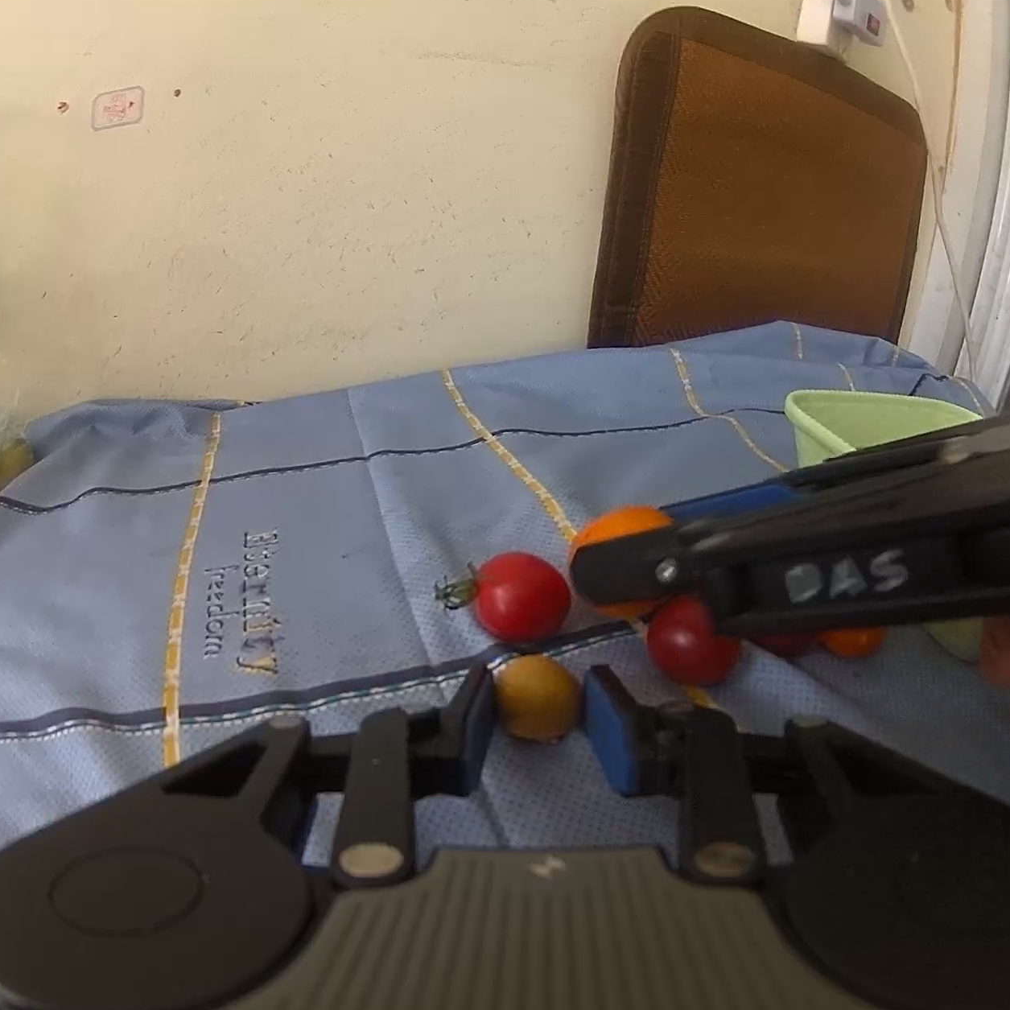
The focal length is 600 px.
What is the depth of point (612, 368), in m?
0.395
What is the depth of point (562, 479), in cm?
27.8
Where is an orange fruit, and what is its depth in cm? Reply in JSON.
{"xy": [539, 698], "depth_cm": 14.0}
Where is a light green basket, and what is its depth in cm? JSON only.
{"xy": [910, 418], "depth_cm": 30.3}
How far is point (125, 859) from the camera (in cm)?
4.9
